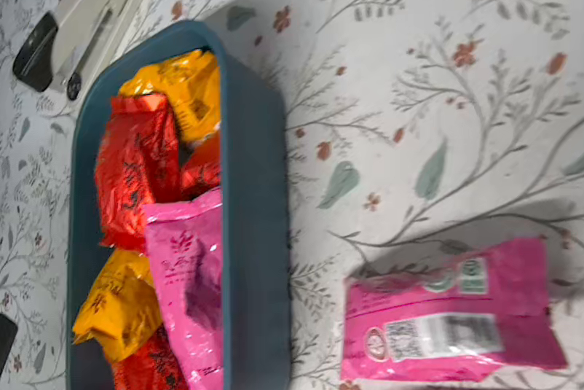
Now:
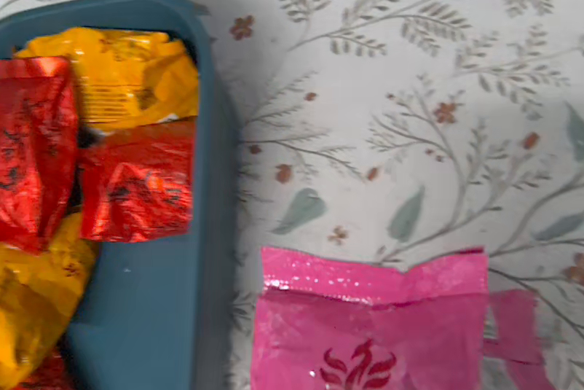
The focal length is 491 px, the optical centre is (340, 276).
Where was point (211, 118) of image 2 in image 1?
[231, 118]
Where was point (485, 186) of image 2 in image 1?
[508, 126]
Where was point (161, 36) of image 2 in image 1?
[197, 53]
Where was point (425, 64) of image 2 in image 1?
[442, 7]
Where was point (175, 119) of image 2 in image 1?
hidden
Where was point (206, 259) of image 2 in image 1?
[241, 246]
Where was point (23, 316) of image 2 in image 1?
[134, 304]
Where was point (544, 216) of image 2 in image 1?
[574, 146]
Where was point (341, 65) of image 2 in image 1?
[364, 31]
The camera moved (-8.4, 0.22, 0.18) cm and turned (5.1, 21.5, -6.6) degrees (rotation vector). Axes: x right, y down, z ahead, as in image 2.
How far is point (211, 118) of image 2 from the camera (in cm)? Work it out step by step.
Match in image 1: (231, 118)
Lens distortion: small, but non-square pixels can throw off triangulation
Depth ≈ 23.5 cm
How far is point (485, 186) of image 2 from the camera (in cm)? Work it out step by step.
Match in image 1: (508, 126)
Lens distortion: small, but non-square pixels can throw off triangulation
Depth ≈ 26.2 cm
